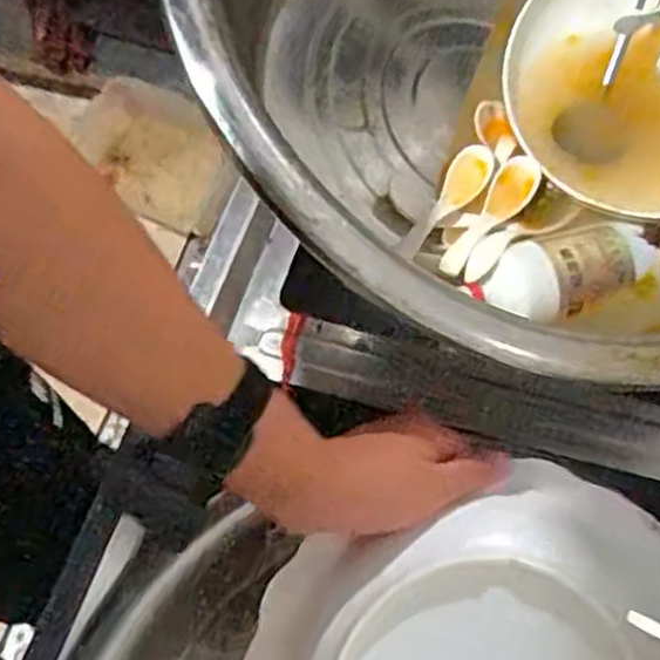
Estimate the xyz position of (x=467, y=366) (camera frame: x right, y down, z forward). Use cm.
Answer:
(10.3, 2.7, 61.7)

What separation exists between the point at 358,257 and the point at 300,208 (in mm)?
44

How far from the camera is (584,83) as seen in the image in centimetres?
76.2

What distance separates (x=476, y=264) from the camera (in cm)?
66.4

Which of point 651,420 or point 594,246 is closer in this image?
point 651,420

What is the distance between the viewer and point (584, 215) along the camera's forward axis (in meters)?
0.70

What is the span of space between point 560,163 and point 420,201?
0.474ft

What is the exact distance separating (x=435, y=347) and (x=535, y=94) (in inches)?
12.19

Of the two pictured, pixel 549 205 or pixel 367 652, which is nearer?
pixel 367 652

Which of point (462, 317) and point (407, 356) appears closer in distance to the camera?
point (462, 317)

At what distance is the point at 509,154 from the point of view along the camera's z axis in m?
0.73

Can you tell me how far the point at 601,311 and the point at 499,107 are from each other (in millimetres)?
227

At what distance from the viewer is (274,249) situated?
68.6 centimetres

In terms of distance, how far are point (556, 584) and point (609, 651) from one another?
0.04m

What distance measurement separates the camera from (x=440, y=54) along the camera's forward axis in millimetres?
781

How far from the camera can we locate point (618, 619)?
1.470 feet

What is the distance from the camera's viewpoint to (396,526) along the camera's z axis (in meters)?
0.50

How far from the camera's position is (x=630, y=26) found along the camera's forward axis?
58.2 centimetres

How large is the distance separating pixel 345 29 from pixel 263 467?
479 millimetres

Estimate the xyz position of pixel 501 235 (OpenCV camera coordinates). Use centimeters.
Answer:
(14.3, -7.9, 68.7)

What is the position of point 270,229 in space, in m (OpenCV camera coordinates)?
(-0.045, -0.081, 0.692)

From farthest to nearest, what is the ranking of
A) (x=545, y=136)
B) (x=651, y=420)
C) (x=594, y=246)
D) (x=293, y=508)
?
(x=545, y=136) → (x=594, y=246) → (x=651, y=420) → (x=293, y=508)

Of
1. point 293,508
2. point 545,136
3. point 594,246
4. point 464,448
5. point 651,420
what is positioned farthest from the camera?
point 545,136
